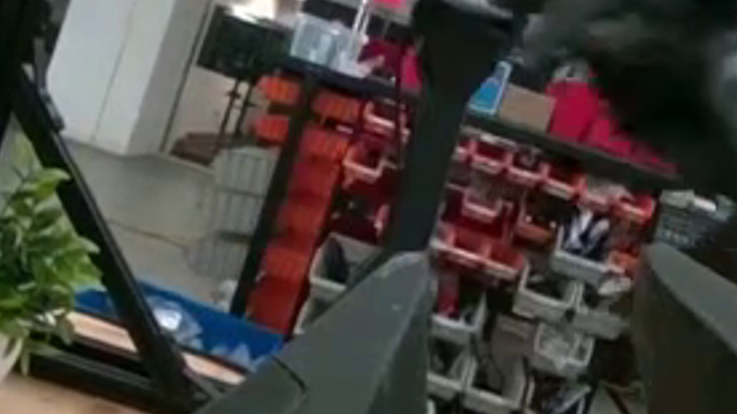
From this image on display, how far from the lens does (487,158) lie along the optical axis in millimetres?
2647

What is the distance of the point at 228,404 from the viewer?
69 millimetres

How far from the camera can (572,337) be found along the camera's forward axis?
261.1 centimetres

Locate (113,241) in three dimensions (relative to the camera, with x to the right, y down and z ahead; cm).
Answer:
(-21.2, 2.7, 75.0)

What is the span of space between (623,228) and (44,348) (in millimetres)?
2130

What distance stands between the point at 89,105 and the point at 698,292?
5539 mm

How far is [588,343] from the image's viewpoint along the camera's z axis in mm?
2611

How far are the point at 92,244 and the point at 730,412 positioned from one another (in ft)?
2.288

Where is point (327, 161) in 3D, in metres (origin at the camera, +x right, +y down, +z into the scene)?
(-0.137, -0.165, 3.059)

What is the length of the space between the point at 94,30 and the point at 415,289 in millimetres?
5580

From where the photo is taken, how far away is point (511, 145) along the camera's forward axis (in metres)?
2.636

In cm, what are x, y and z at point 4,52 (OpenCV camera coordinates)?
(-30.5, -13.2, 74.1)

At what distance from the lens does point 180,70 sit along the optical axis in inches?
208.26

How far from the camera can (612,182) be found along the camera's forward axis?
2620 millimetres

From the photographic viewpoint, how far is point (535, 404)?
2765mm

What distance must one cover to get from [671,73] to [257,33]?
4974mm

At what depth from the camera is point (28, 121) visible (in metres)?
0.736

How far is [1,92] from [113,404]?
0.919 ft
